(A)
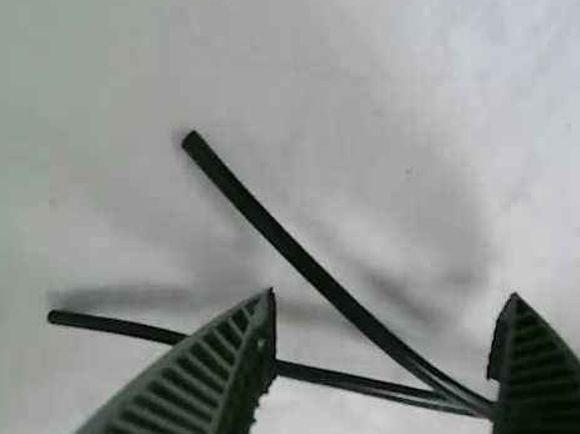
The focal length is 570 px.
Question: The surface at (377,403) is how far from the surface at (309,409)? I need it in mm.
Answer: 17mm

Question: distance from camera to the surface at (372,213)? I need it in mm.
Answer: 124mm

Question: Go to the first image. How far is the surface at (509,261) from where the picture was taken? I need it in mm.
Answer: 127mm

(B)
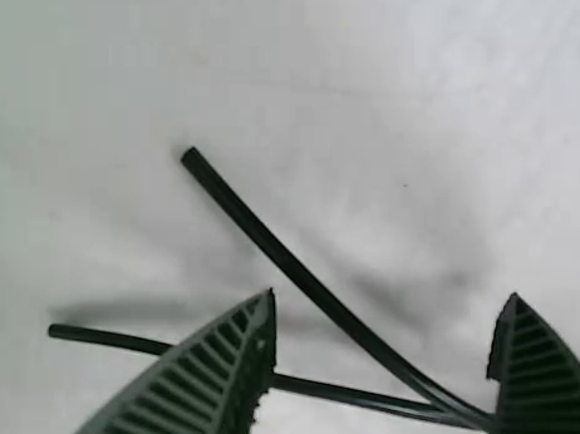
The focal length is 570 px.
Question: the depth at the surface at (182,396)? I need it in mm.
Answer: 93mm

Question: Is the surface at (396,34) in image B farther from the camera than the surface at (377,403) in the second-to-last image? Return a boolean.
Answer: False

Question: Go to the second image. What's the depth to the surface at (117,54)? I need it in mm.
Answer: 116mm

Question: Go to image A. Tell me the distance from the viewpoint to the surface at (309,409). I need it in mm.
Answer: 146mm

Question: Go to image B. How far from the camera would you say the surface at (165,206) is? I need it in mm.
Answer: 127mm

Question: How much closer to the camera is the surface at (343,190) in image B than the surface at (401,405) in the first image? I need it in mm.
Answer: 21mm

